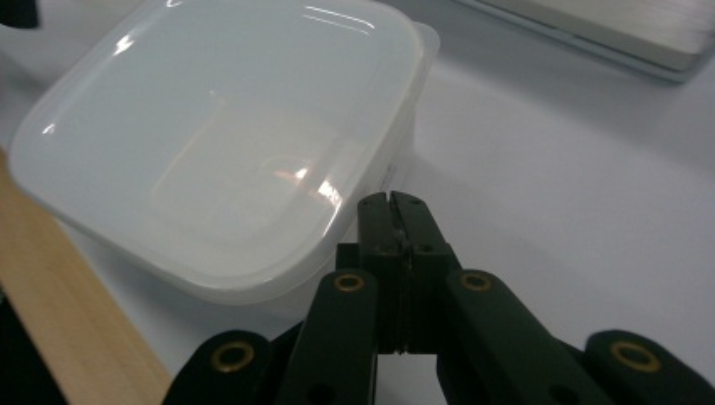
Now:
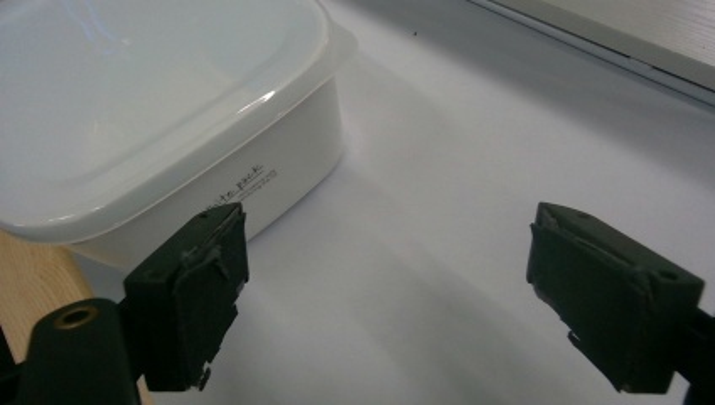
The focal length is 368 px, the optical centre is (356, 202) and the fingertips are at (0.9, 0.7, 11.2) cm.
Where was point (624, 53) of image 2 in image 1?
[553, 25]
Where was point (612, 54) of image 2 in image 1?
[543, 27]
